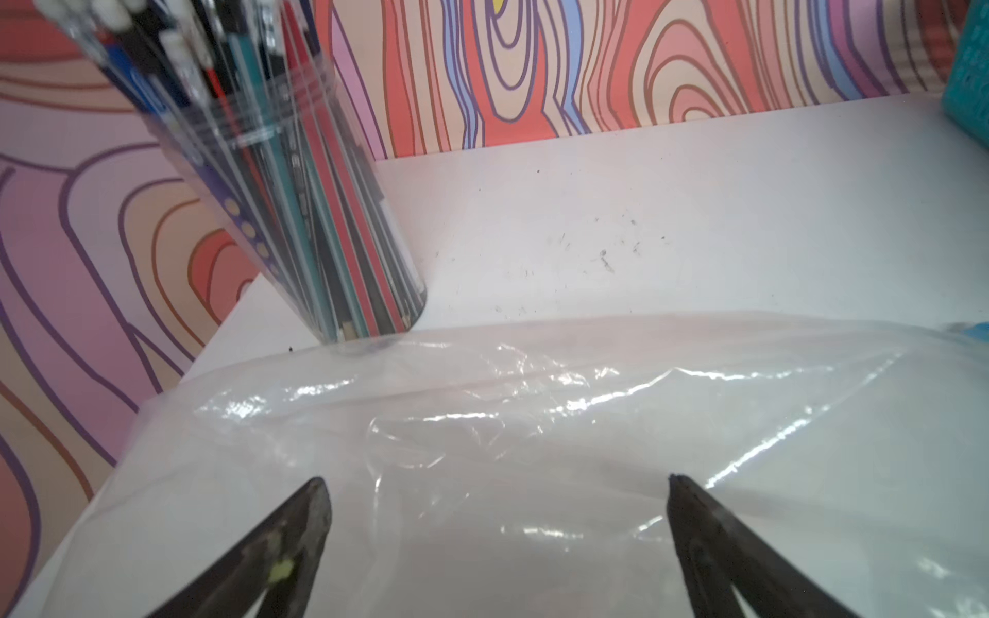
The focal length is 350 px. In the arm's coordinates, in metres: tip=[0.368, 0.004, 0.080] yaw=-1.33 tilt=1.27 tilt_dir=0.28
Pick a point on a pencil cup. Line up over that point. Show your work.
Pencil cup: at (266, 149)
Going straight down, the gripper lands at: (519, 564)
Error right in the image ≈ -0.090 m
Error up in the image ≈ 0.113 m
Image right, in the arm's axes = (cos(yaw), sin(yaw)) = (cos(-1.33), sin(-1.33)) = (0.238, -0.971)
Image up, in the arm's axes = (-sin(yaw), cos(yaw)) = (0.971, 0.238)
Move = error right × image right + error up × image up = -0.090 × (0.238, -0.971) + 0.113 × (0.971, 0.238) = (0.088, 0.114) m
New position = tip + move = (0.368, 0.004) + (0.088, 0.114) = (0.456, 0.118) m
Distance to move = √(0.088² + 0.114²) = 0.144 m
Lined up before the move (within 0.02 m)? 0.144 ≥ 0.02, so no
